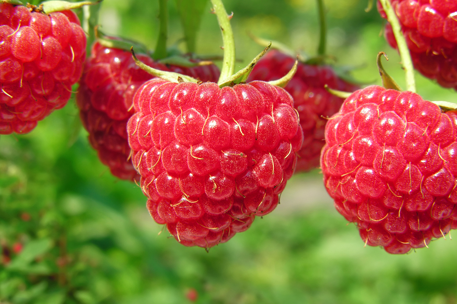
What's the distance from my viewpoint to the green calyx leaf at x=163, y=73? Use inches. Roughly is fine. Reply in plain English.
In camera coordinates, the green calyx leaf at x=163, y=73 has a depth of 3in.

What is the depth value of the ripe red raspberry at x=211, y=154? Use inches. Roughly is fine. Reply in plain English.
From where the picture was taken, the ripe red raspberry at x=211, y=154 is about 3in away.

